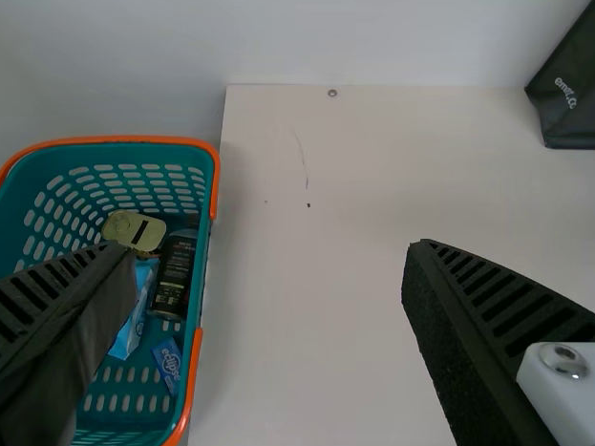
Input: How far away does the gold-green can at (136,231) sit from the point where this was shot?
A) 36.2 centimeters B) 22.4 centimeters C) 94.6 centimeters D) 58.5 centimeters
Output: D
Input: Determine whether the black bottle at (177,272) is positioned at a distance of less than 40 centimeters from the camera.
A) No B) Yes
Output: A
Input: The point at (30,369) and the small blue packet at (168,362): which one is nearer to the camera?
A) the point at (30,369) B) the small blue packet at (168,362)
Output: A
